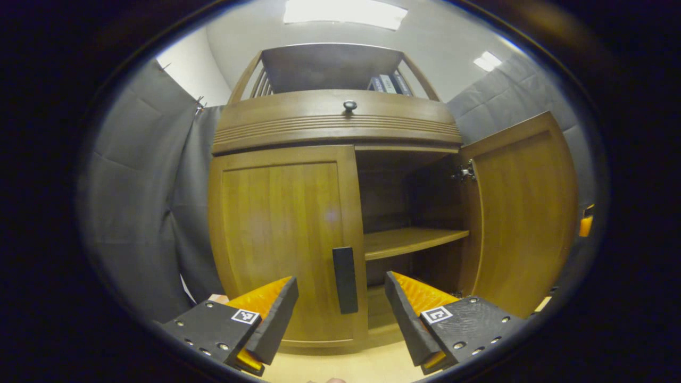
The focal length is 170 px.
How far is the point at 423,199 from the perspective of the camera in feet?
1.87

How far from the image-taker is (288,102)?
0.33 metres

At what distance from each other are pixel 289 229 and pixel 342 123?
10.13 inches

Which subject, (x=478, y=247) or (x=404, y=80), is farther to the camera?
(x=404, y=80)

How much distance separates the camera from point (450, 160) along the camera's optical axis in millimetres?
399

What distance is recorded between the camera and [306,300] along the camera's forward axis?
26.6cm

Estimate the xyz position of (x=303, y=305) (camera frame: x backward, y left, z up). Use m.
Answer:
(-0.264, 0.072, -0.252)

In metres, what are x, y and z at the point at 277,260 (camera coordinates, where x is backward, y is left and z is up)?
(-0.268, 0.110, -0.136)

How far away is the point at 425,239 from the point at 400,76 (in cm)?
75.2

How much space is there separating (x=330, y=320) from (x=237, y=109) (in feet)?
1.92

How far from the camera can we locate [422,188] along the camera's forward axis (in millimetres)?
574

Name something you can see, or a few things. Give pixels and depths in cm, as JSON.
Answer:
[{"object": "shoe cabinet", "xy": [330, 122], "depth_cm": 32.2}, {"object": "shelf", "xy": [415, 240], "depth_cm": 34.5}]

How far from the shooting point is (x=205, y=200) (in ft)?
2.35

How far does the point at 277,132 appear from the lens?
30.4cm

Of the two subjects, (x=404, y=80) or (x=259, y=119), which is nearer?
(x=259, y=119)

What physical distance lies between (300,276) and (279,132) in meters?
0.31

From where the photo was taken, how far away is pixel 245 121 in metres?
0.30

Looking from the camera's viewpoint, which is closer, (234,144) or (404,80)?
(234,144)
